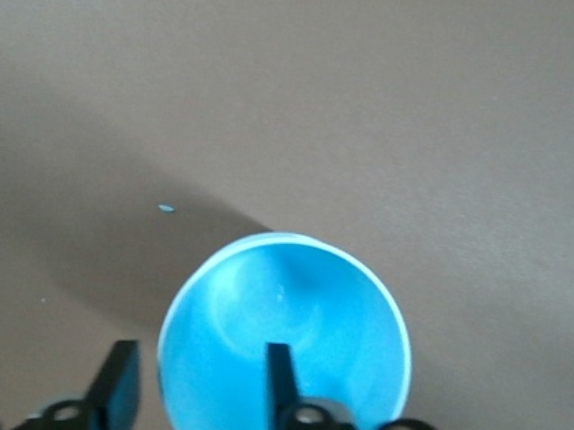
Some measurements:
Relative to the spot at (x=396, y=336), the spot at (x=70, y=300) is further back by 7 cm.
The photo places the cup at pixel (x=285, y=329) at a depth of 26 cm.
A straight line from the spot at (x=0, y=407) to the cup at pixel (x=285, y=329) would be 15 cm long.
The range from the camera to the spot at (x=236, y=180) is 27 cm.
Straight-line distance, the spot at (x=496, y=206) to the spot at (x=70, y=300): 23 cm.
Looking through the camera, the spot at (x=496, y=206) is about 29 cm away.
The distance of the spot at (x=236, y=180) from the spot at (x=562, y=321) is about 19 cm.
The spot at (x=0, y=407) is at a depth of 27 cm.
